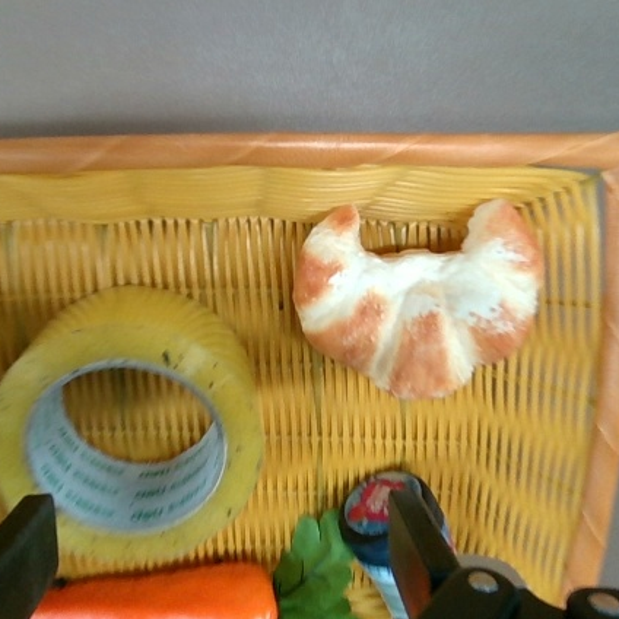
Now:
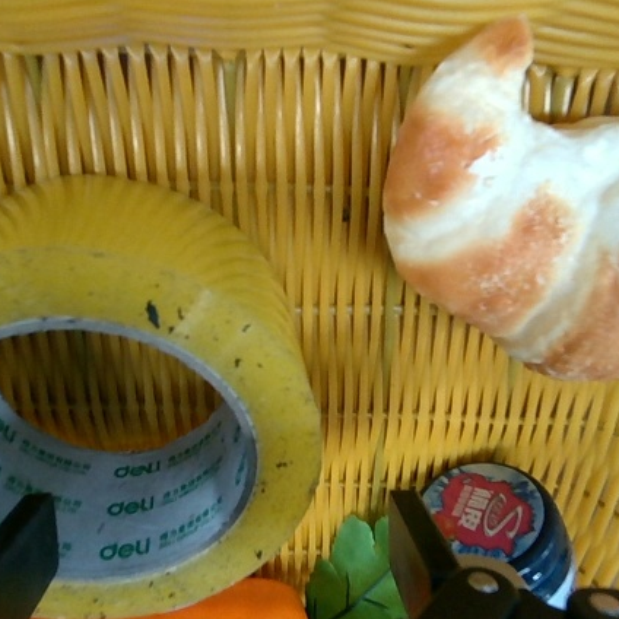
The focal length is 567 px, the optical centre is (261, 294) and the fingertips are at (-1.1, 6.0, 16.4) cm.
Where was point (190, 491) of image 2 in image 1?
[188, 480]
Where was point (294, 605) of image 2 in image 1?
[261, 577]
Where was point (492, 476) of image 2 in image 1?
[394, 479]
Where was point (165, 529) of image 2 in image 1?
[172, 502]
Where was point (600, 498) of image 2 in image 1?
[478, 497]
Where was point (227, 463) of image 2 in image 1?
[210, 458]
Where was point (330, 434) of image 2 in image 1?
[283, 452]
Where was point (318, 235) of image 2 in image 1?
[265, 318]
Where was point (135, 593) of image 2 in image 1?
[152, 541]
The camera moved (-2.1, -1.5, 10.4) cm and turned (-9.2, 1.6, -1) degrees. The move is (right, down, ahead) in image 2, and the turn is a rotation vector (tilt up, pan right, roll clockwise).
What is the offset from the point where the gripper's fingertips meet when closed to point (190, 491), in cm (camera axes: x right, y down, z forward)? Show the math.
Same point in image 1: (188, 480)
Lens distortion: small
Without the rotation = (188, 480) rotated by (9.2, -1.6, 1) degrees = (173, 383)
Shift in y = 383 - 491 = -108 px
Pixels from centre = 383 - 294 = 89 px
Depth = (focal length · move down - pixels from centre · move ahead) / shift = (567 · (-1.5) - 89 · 10.4) / (-108) = (-850.5 - 925.6) / (-108) = -1776.1 / (-108) = 16.4 cm
Right of the camera = (x - centre x) · depth / focal length = (190 - 261) · 16.4 / 567 = -2.1 cm
Down from the camera = (y - centre y) · depth / focal length = (491 - 294) · 16.4 / 567 = 5.7 cm
Offset = (right, down, depth) - fingertips = (-2.1, 5.7, 16.4) - (-1.1, 6.0, 16.4) = (-1.0, -0.3, 0.0) cm
Is that point where the fingertips would close? yes
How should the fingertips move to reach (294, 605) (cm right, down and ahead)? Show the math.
Same point in image 1: (261, 577)
Lens distortion: small
Without the rotation = (261, 577) rotated by (9.2, -1.6, 1) degrees = (242, 471)
Shift in y = 471 - 605 = -134 px
Pixels from centre = 471 - 294 = 177 px
Depth = (focal length · move down - pixels from centre · move ahead) / shift = (567 · (-1.5) - 177 · 10.4) / (-134) = (-850.5 - 1840.8) / (-134) = -2691.3 / (-134) = 20.1 cm
Right of the camera = (x - centre x) · depth / focal length = (294 - 261) · 20.1 / 567 = 1.2 cm
Down from the camera = (y - centre y) · depth / focal length = (605 - 294) · 20.1 / 567 = 11.0 cm
Offset = (right, down, depth) - fingertips = (1.2, 11.0, 20.1) - (-1.1, 6.0, 16.4) = (2.3, 5.0, 3.7) cm
Is that point where the fingertips would close? no
